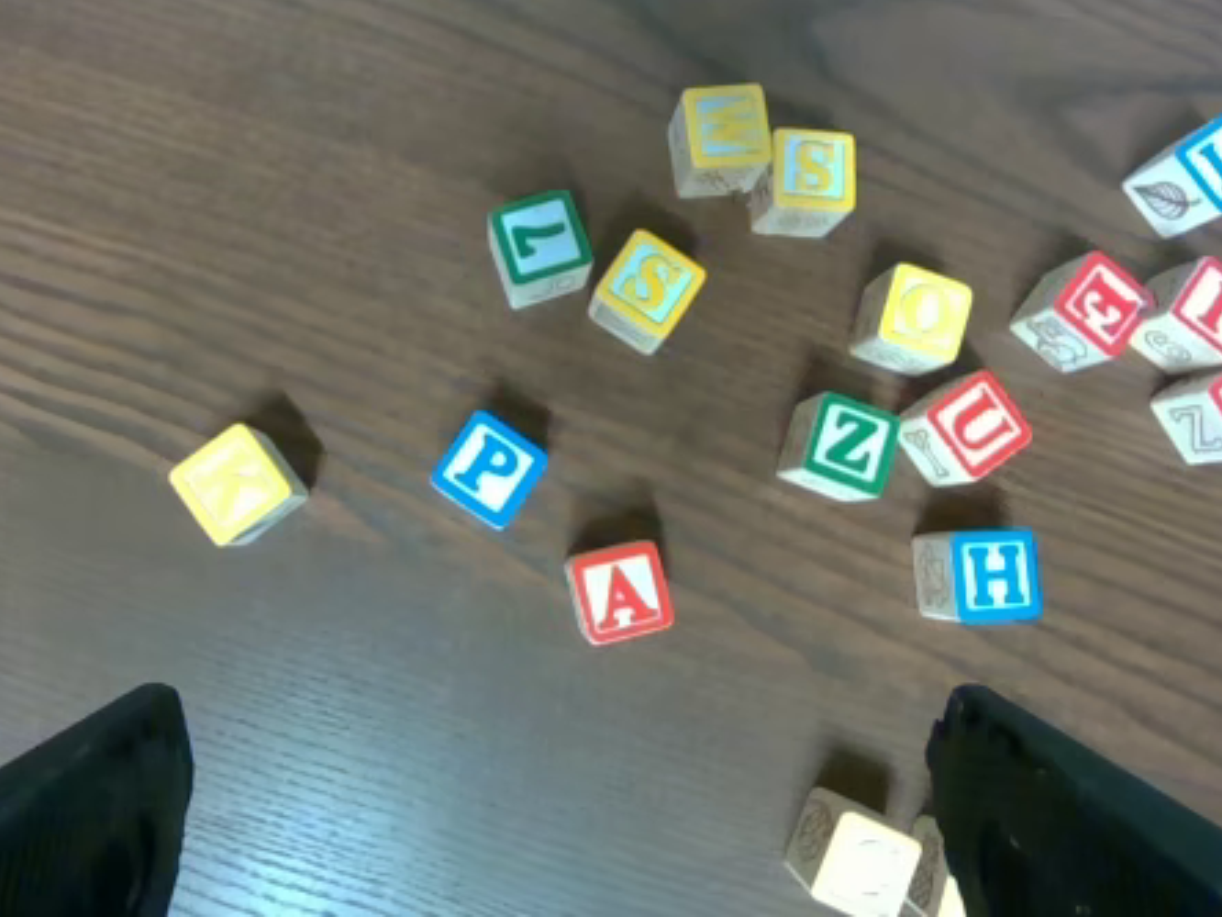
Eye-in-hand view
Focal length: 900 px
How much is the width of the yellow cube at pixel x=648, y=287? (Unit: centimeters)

2.9 cm

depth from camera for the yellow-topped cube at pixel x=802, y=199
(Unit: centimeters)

32.3 cm

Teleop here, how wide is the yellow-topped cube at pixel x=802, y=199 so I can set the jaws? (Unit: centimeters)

3.5 cm

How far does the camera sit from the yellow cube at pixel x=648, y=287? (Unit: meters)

0.314 m

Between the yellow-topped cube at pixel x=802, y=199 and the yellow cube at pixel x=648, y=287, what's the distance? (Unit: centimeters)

6.6 cm

